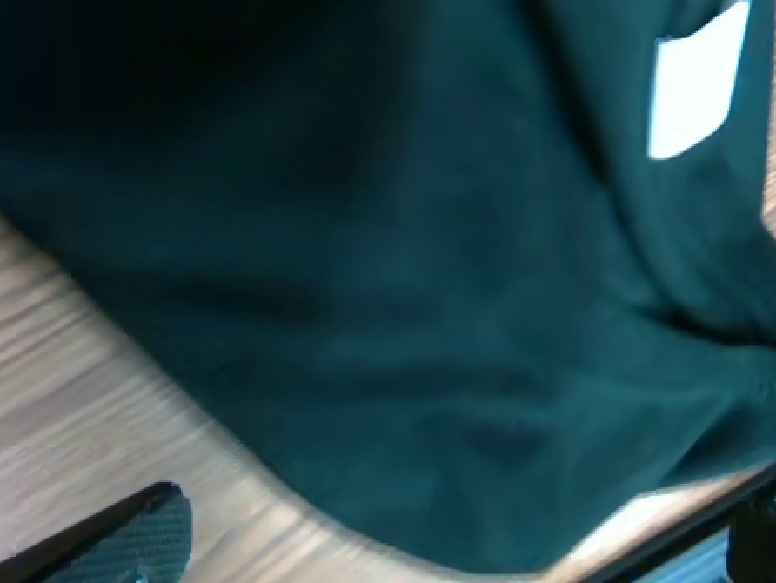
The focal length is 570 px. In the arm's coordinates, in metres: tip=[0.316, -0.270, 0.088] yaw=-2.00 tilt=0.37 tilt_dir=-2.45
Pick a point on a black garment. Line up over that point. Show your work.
Black garment: pixel (486, 314)
Going straight down, the gripper lands at: (364, 274)
Error right in the image ≈ 0.039 m
Error up in the image ≈ -0.024 m
Image right, in the arm's axes = (cos(yaw), sin(yaw)) = (cos(-2.00), sin(-2.00)) = (-0.416, -0.909)
Image up, in the arm's axes = (-sin(yaw), cos(yaw)) = (0.909, -0.416)
Move = error right × image right + error up × image up = 0.039 × (-0.416, -0.909) + (-0.024) × (0.909, -0.416) = (-0.038, -0.025) m
Goal = tip + move = (0.316, -0.270) + (-0.038, -0.025) = (0.278, -0.295) m
Length of the move = √((-0.038)² + (-0.025)²) = 0.045 m
Lined up to begin with (within 0.02 m)? 0.045 ≥ 0.02, so no
